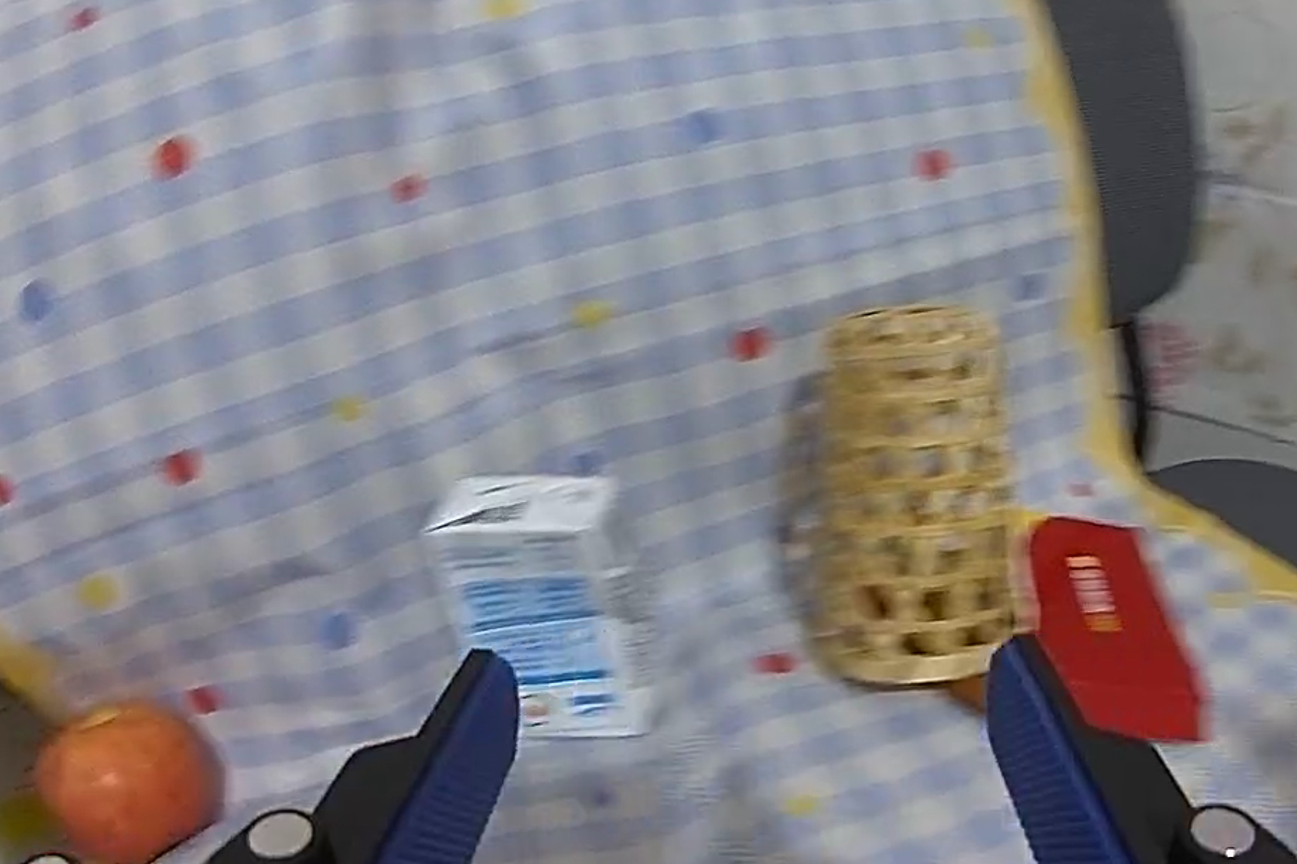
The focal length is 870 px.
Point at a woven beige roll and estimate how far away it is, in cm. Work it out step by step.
Position in the image: (912, 556)
Edges: (909, 683), (926, 306)
Size in the image = sqrt((926 - 909)**2 + (683 - 306)**2) = 377 px
Actual size ~ 14.6 cm
Distance = focal length * actual size / size in the image = 870 * 14.6 / 377 = 33.7 cm
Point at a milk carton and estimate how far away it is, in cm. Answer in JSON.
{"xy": [536, 563], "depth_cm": 31.6}
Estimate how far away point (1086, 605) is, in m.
0.360
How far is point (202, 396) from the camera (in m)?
0.278
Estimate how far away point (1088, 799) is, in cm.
8.1
